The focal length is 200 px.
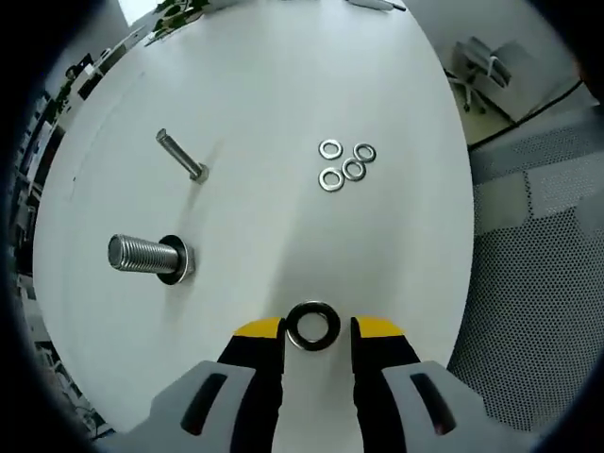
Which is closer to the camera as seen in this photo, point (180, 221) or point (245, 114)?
point (180, 221)

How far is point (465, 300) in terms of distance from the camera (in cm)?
13.1

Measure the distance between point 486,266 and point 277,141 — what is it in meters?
0.235

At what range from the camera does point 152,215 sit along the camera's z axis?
5.18 inches

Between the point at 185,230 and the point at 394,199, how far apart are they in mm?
165

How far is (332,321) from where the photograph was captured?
0.406 ft

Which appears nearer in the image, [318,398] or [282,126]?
[318,398]

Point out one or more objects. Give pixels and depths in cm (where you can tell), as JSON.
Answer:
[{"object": "large threaded stud", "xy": [143, 255]}, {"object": "large washer", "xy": [312, 325], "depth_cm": 12.3}, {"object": "worktop", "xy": [264, 85], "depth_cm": 16.5}, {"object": "thinner bolt", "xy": [181, 157], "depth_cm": 10.7}, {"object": "grey perforated mesh panel", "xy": [538, 283]}]

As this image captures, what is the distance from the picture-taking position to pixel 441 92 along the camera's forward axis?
0.605 ft

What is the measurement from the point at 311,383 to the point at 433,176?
19.7 cm

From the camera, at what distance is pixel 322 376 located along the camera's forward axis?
0.115 metres

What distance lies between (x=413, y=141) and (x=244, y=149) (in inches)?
5.98

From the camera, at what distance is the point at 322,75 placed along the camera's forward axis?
6.75 inches

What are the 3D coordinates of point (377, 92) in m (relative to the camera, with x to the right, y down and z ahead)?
(0.065, -0.147, 0.170)

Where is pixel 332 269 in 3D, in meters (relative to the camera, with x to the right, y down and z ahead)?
(0.011, 0.026, 0.132)

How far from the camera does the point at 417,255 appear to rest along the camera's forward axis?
0.448ft

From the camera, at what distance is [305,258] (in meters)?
0.132

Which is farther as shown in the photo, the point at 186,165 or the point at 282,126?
the point at 282,126
